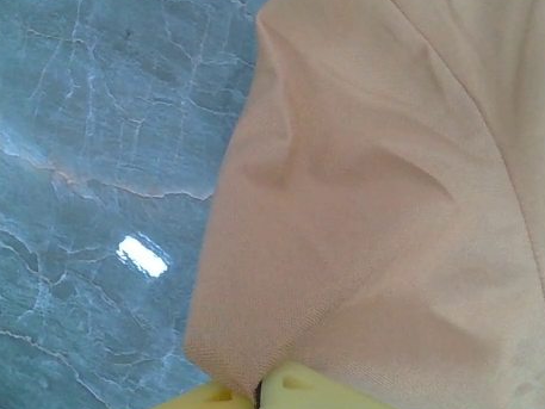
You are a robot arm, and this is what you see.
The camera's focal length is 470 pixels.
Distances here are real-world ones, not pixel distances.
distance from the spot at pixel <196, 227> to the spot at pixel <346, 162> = 5.9 cm.
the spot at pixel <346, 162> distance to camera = 15.5 cm.
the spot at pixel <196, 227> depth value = 17.2 cm.
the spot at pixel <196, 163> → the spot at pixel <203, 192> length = 1.1 cm.
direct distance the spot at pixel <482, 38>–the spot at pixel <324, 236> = 8.0 cm.
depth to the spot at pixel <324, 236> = 15.2 cm.
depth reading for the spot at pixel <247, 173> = 15.7 cm.
